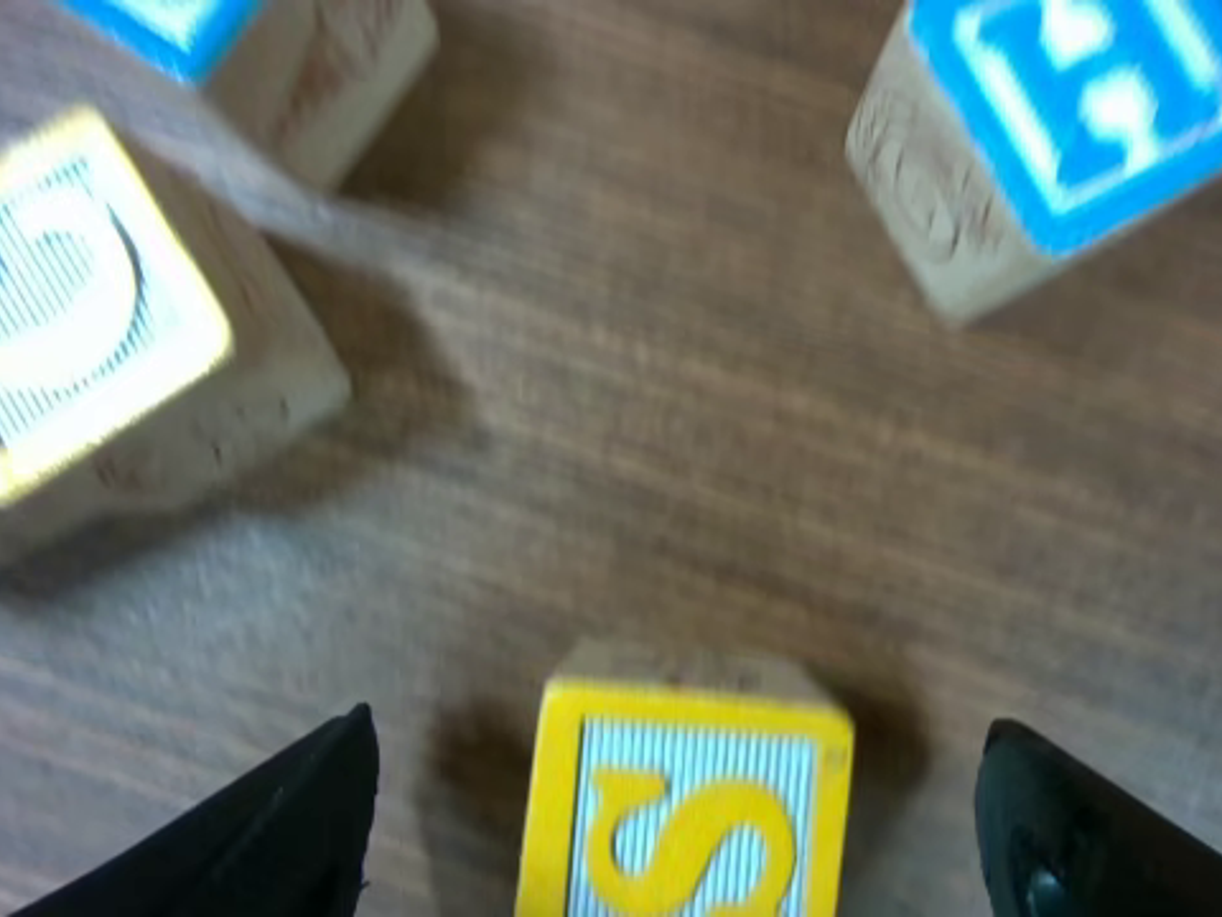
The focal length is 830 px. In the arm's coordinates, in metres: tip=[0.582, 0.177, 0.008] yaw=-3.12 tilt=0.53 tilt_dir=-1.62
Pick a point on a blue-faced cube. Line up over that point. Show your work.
Blue-faced cube: pixel (1055, 113)
Going straight down, the gripper lands at: (675, 759)
Offset right in the image: about 0.036 m
Offset up in the image: about 0.067 m
Image right, in the arm's axes = (cos(yaw), sin(yaw)) = (cos(-3.12), sin(-3.12)) = (-1.000, -0.022)
Image up, in the arm's axes = (-sin(yaw), cos(yaw)) = (0.022, -1.000)
Move = offset right * image right + offset up * image up = 0.036 * (-1.000, -0.022) + 0.067 * (0.022, -1.000) = (-0.035, -0.068) m
New position = tip + move = (0.582, 0.177) + (-0.035, -0.068) = (0.547, 0.109) m
Length of the move = sqrt((-0.035)^2 + (-0.068)^2) = 0.076 m
Already lined up (within 0.02 m)? 0.076 >= 0.02, so no
